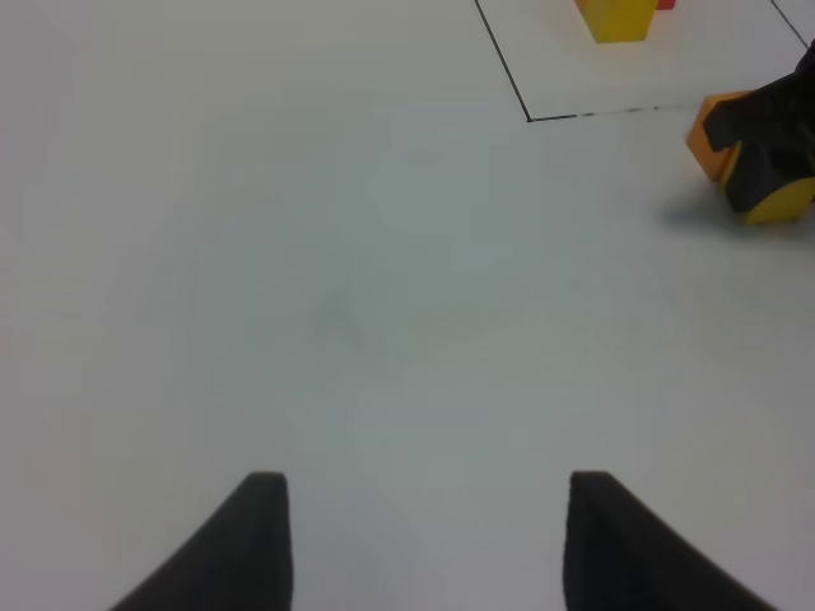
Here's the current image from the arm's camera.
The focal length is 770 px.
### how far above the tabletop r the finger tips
approx. 23 centimeters

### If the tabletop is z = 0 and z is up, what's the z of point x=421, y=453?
approx. 0 centimeters

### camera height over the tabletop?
approx. 35 centimeters

